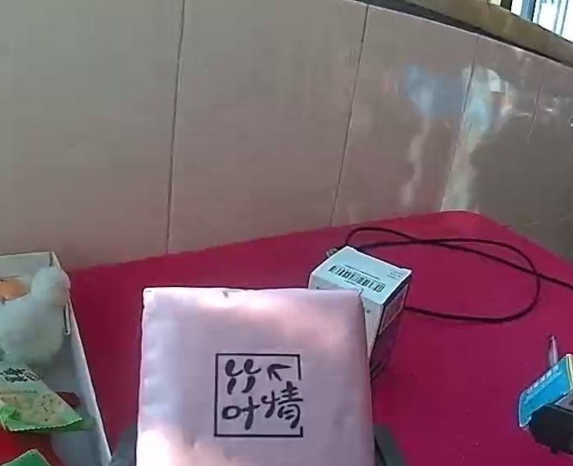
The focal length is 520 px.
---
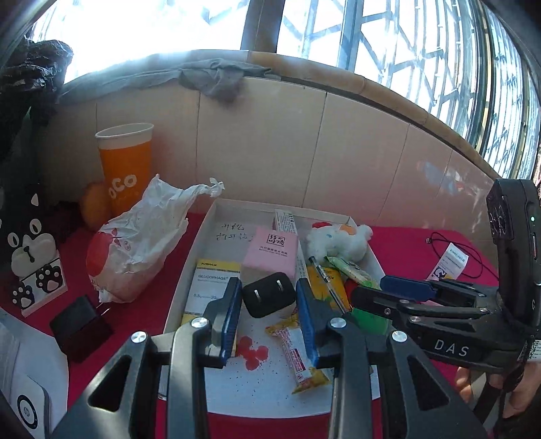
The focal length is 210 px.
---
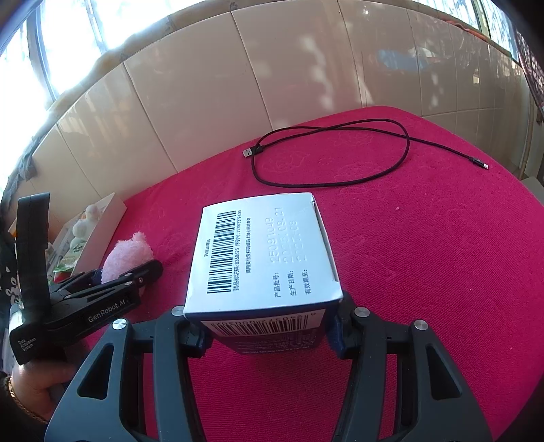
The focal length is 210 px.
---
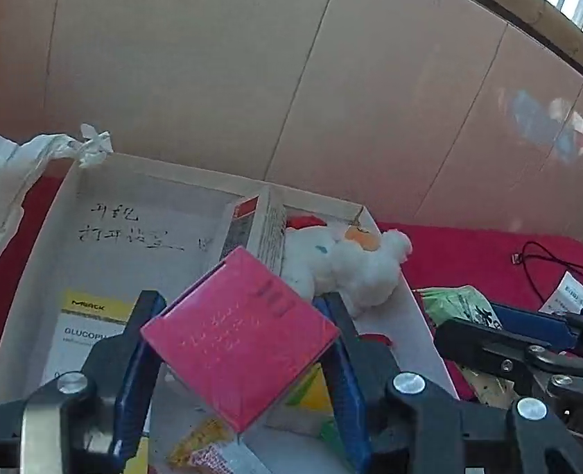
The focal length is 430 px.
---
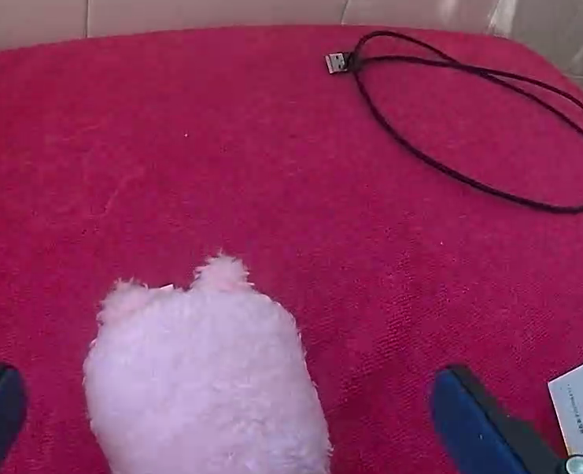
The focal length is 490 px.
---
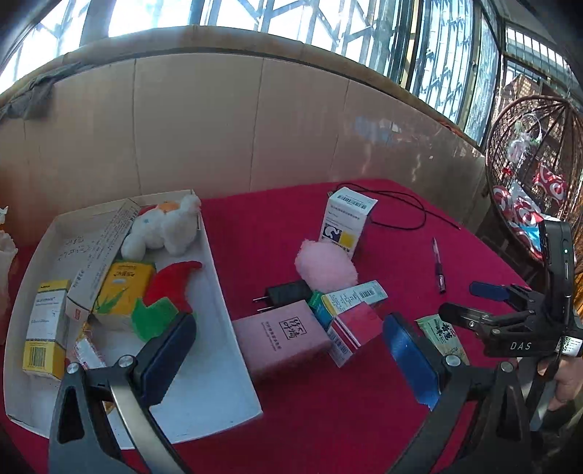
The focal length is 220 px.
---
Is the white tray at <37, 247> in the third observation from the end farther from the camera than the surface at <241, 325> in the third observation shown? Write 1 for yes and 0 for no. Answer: 1
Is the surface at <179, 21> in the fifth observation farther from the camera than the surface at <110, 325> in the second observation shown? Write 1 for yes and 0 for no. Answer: 1
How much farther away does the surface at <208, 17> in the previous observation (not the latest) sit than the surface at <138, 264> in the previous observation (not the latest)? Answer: Around 127 mm
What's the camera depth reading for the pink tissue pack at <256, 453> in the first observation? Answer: Around 92 mm
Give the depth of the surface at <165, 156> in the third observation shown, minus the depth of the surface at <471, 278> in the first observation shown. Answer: -172 mm
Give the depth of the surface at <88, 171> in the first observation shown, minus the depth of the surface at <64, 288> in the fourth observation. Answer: 157 mm
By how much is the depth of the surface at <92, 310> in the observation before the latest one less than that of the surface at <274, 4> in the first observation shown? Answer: 275 mm
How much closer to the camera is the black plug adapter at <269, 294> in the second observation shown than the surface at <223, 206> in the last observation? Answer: 245 mm
